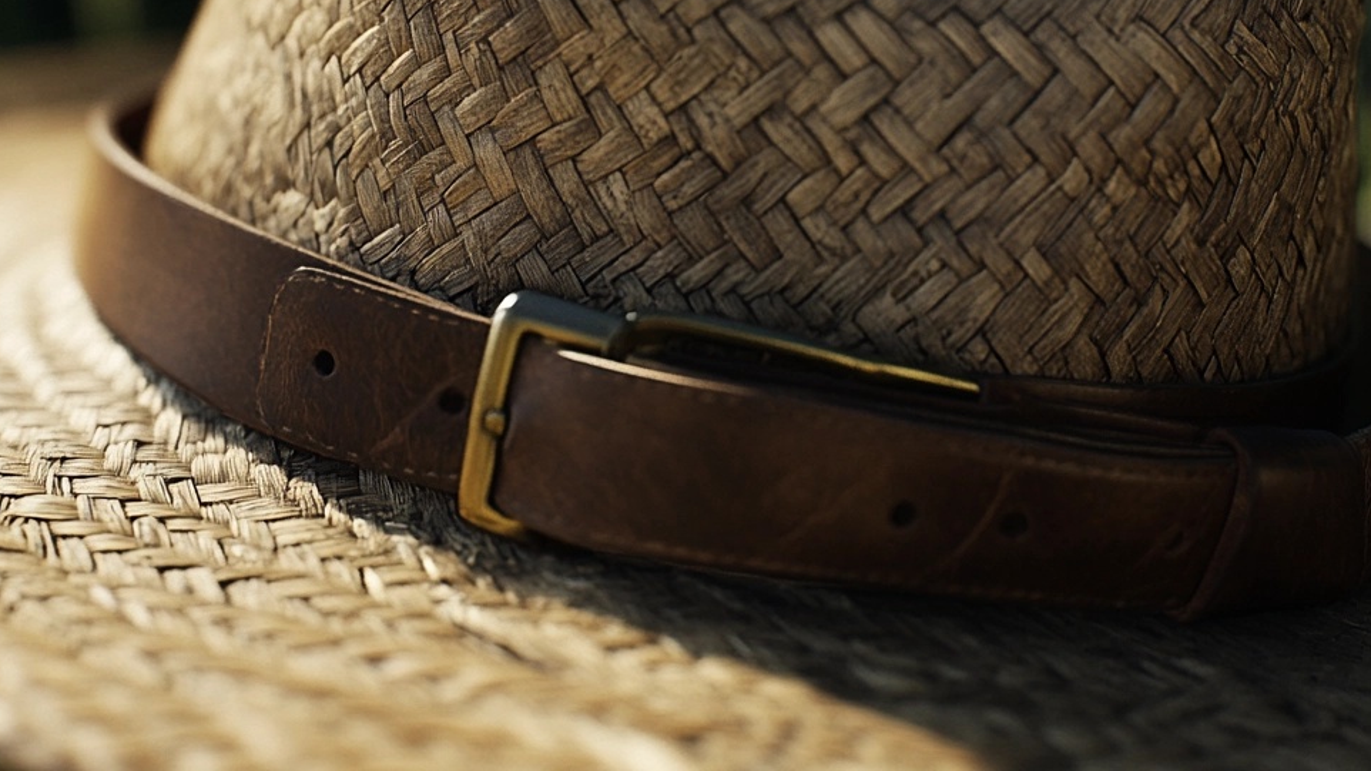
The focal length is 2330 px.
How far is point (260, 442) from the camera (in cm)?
35.3
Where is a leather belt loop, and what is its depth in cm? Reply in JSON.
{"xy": [1287, 522], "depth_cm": 32.9}
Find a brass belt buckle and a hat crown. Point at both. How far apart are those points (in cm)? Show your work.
Brass belt buckle: at (620, 347), depth ≈ 32.1 cm
Hat crown: at (795, 32), depth ≈ 32.3 cm
Gap in the image plane ≈ 5.0 cm
Depth gap = 32.3 - 32.1 = 0.2 cm
Total distance = sqrt(gap in the image plane^2 + depth gap^2) = sqrt(5.0^2 + 0.2^2) = 5.0 cm
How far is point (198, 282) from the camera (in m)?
0.357
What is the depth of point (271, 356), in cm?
34.6
